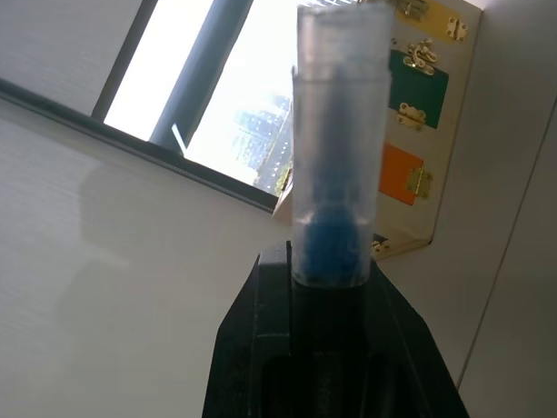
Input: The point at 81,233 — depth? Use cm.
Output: 69.0 centimetres
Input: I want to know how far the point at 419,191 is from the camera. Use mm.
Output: 312 millimetres
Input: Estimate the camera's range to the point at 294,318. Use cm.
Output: 6.3 centimetres
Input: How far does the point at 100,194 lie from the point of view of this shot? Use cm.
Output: 70.5 centimetres
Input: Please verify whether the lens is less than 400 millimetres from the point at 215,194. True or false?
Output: False
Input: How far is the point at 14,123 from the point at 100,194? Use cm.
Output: 23.3 centimetres
